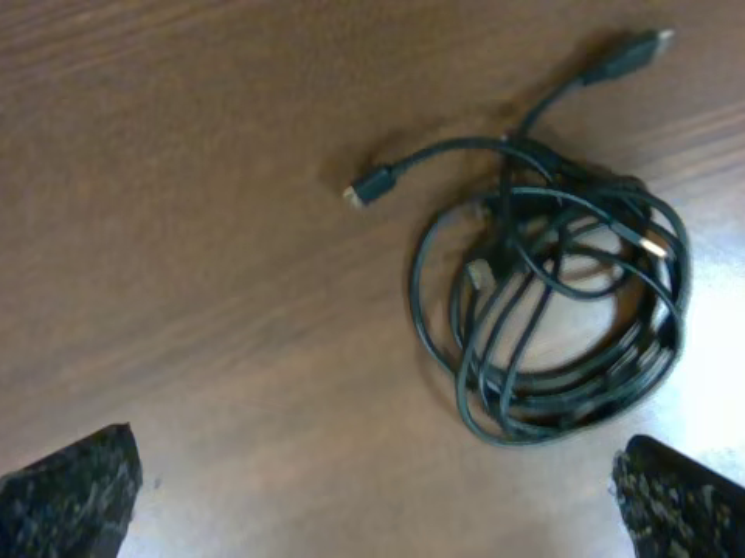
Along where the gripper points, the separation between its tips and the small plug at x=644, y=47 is 228 mm.
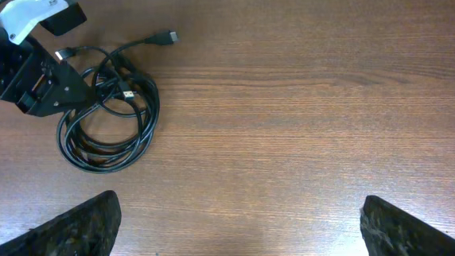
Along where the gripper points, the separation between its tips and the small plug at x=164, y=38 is 330 mm.
